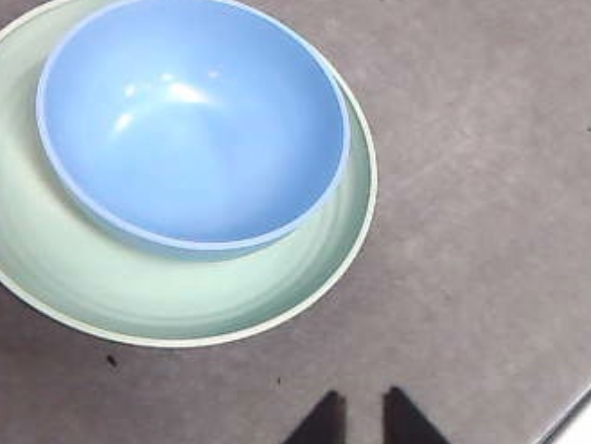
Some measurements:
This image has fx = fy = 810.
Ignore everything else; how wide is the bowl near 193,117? about 5.4 inches
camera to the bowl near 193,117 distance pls about 16.6 inches
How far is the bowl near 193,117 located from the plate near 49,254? about 4.0 inches
